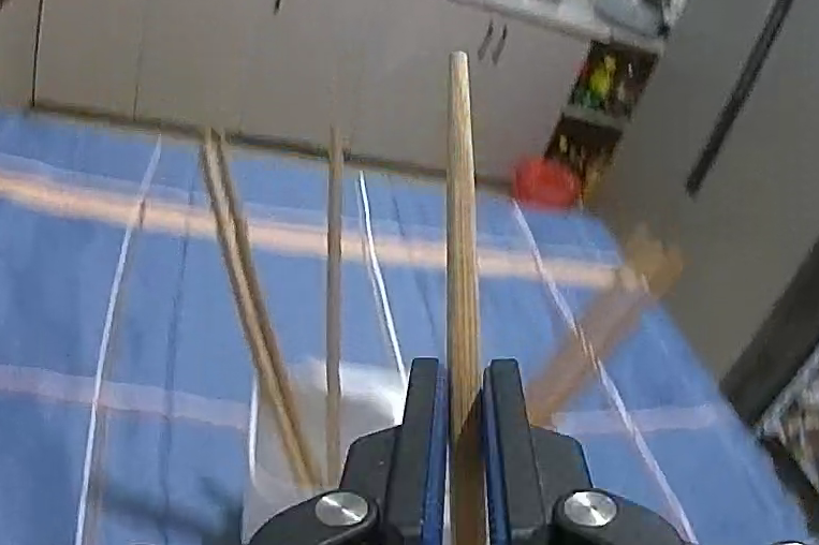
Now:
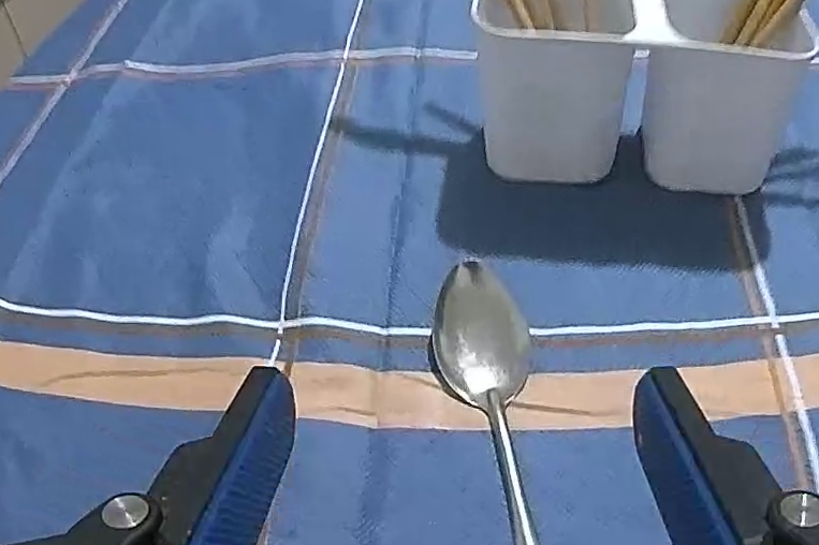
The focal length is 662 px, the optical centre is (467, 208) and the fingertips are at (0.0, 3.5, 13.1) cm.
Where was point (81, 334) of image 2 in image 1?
out of view
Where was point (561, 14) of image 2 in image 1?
[334, 474]
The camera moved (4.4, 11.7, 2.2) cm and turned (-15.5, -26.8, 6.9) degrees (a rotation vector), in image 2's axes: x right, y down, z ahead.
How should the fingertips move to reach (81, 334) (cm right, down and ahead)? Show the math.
Match in image 1: out of view, so can't triangulate
Depth by eye ≈ 27.0 cm
Right of the camera ≈ -18.3 cm
Down from the camera ≈ 6.0 cm
Offset = (right, down, depth) - fingertips = (-18.3, 6.0, 27.0) - (0.0, 3.5, 13.1) = (-18.3, 2.5, 13.9) cm
Would closing now pinch that exact spot? no
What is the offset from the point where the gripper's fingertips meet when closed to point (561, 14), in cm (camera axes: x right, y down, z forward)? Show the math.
Match in image 1: (334, 474)
Lens distortion: too large to triangulate
Depth by eye ≈ 30.7 cm
Right of the camera ≈ 4.6 cm
Down from the camera ≈ -9.3 cm
Offset = (right, down, depth) - fingertips = (4.6, -9.3, 30.7) - (0.0, 3.5, 13.1) = (4.6, -12.8, 17.6) cm
Would closing now pinch that exact spot? no
